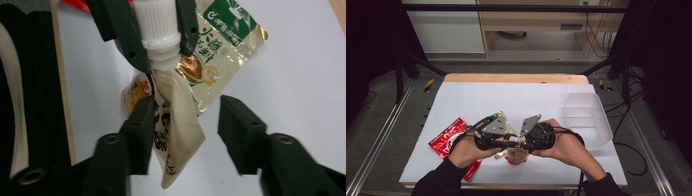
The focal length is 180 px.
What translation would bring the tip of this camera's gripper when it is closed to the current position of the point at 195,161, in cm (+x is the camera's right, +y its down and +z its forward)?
(2.1, 7.6, 11.6)

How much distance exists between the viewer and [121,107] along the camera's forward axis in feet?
0.739

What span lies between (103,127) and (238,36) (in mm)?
236

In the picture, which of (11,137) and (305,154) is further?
(11,137)

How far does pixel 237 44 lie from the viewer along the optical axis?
277 millimetres

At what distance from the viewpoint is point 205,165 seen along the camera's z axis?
0.229 meters

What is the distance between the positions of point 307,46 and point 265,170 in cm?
34.6

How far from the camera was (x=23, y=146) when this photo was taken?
228mm

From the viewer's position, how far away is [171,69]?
100mm

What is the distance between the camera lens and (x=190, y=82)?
0.781ft

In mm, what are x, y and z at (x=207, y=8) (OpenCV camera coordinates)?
(54, -138, 274)

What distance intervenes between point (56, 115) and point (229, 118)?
0.240 m

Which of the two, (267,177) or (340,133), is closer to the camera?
(267,177)

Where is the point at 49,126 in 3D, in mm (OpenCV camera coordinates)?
(-166, 38, 238)

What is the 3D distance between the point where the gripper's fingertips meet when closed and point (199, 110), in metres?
0.131

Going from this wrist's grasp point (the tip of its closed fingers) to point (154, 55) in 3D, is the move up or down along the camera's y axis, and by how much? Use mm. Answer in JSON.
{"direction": "up", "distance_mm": 32}

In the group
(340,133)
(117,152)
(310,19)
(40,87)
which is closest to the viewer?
(117,152)

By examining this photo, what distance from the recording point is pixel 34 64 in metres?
0.262

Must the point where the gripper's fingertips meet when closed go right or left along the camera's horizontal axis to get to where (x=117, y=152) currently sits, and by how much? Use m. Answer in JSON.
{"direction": "left", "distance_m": 0.027}

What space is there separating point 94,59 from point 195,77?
13.7cm

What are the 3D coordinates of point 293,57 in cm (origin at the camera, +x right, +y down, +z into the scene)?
(20.9, -7.0, 30.5)

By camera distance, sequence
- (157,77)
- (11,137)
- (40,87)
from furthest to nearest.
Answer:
1. (40,87)
2. (11,137)
3. (157,77)

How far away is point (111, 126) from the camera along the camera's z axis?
0.716 ft

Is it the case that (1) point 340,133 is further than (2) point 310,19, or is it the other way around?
(2) point 310,19

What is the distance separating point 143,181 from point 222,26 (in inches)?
9.77

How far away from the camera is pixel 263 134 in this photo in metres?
0.071

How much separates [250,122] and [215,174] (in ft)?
0.595
